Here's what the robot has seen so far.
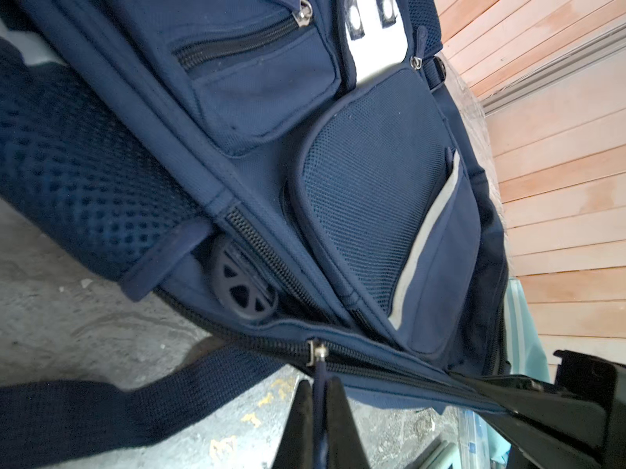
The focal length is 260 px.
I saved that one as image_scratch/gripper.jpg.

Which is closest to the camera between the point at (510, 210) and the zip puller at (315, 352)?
the zip puller at (315, 352)
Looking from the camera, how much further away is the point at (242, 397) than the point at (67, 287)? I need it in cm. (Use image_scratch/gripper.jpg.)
approx. 3.7 centimeters
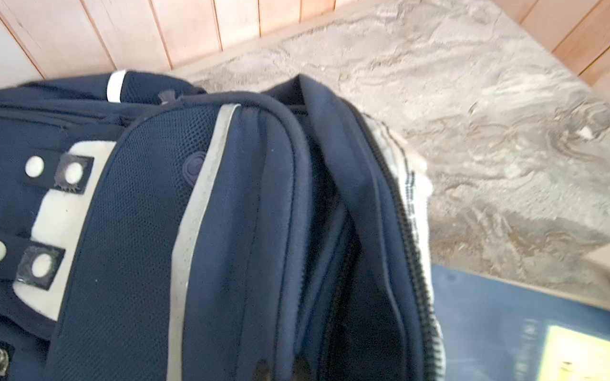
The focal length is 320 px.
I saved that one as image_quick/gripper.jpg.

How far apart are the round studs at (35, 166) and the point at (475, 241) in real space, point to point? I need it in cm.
approx. 41.8 centimeters
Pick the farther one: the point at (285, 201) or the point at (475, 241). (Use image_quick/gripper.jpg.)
the point at (475, 241)
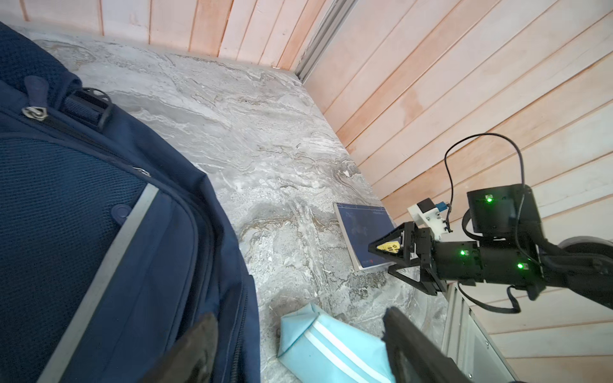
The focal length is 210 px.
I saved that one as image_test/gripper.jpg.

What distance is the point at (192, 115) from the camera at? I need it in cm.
approx. 34.1 centimeters
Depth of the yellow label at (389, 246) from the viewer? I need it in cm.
approx. 37.0 centimeters
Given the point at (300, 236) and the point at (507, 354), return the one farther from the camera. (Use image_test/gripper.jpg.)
the point at (507, 354)
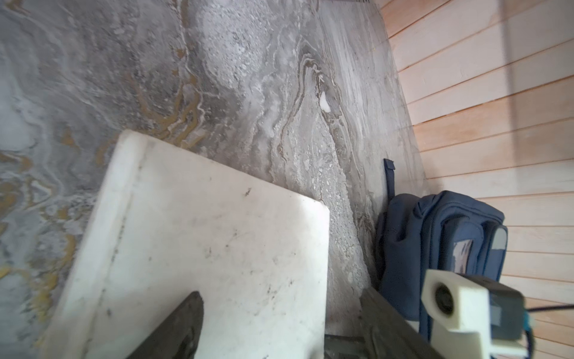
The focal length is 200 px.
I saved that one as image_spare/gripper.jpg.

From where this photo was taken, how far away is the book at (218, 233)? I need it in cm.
approx. 10.4 centimeters
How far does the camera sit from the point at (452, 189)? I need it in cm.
approx. 49.0 centimeters
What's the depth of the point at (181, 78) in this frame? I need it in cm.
approx. 11.9 centimeters
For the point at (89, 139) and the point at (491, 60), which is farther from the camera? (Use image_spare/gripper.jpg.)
the point at (491, 60)
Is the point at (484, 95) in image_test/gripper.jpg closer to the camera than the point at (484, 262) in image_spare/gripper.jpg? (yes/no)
no
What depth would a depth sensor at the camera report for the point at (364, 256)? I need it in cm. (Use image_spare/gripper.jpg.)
approx. 24.4 centimeters
